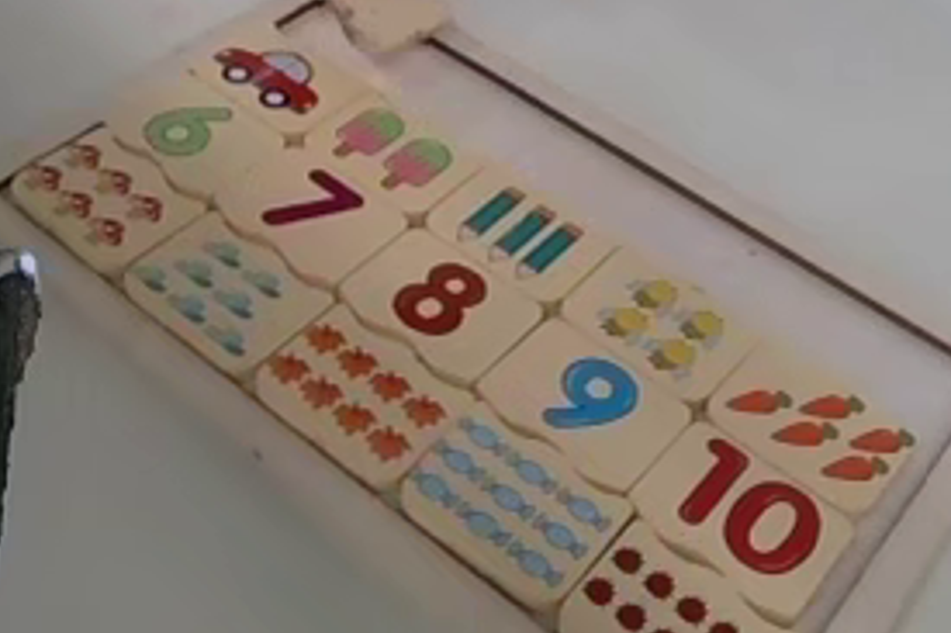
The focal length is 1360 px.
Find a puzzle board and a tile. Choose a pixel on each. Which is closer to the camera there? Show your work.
Puzzle board: pixel (631, 441), depth ≈ 25.4 cm
Tile: pixel (655, 617), depth ≈ 22.9 cm
Compare the depths: 22.9 < 25.4
Closer: tile
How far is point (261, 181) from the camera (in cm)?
29.6
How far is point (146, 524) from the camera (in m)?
0.237
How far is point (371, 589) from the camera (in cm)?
23.1
